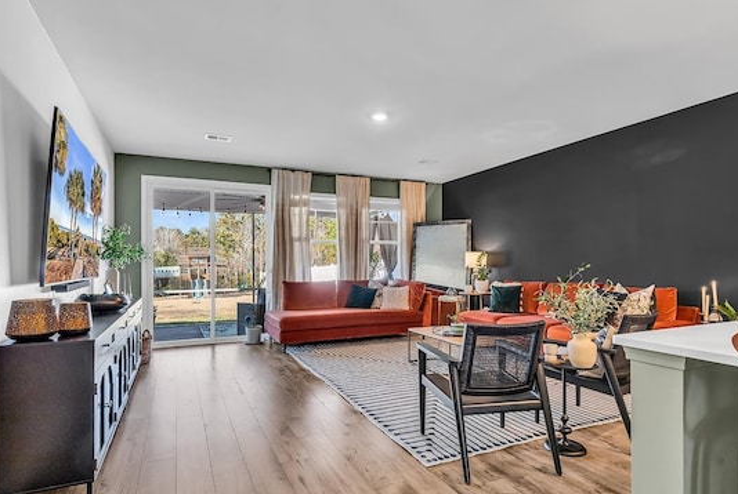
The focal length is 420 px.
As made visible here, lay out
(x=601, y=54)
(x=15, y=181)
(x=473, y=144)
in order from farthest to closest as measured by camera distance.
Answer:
(x=473, y=144)
(x=601, y=54)
(x=15, y=181)

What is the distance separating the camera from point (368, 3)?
2458 mm

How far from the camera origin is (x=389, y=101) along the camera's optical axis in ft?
12.9

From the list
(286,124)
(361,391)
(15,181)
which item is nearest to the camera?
(15,181)

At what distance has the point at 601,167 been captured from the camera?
5.18 m

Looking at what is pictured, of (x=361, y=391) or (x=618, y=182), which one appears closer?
(x=361, y=391)

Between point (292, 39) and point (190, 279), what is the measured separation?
4.18 meters

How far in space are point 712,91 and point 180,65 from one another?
14.7 feet

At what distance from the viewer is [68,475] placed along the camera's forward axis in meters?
1.91

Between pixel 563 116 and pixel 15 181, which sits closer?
pixel 15 181

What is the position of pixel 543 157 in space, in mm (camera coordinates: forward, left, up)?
(5959, -2365, 1206)

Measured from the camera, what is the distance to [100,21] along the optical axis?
2.52 m

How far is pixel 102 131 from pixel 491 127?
428 centimetres

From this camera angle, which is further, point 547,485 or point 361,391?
point 361,391

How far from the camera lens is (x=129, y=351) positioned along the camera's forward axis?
344 cm

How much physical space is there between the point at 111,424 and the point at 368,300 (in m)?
4.09

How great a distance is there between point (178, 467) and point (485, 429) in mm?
2002

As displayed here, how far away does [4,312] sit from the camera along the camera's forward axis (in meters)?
1.98

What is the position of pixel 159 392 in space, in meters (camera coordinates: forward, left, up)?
(3.68, 1.89, -1.31)

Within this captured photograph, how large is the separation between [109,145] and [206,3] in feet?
11.5

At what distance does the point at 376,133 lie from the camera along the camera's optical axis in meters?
4.89

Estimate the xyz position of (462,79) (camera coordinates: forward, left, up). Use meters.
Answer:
(3.51, -0.74, 1.35)

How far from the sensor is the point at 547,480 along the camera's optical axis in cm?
227
